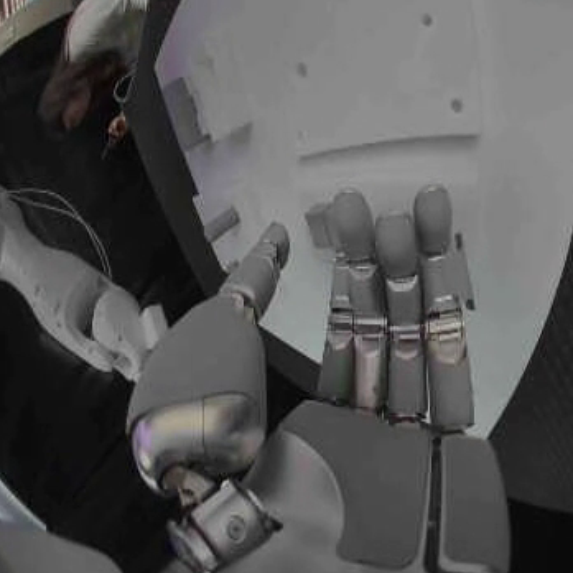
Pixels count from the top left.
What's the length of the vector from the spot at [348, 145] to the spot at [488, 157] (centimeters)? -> 7.1 cm.
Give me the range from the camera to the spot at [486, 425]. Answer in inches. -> 5.4 in.
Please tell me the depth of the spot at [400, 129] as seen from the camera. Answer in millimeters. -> 83 mm.
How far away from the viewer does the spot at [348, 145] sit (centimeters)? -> 10.7 cm.
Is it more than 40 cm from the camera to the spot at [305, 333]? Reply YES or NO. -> NO.
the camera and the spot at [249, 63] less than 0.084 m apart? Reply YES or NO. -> NO.
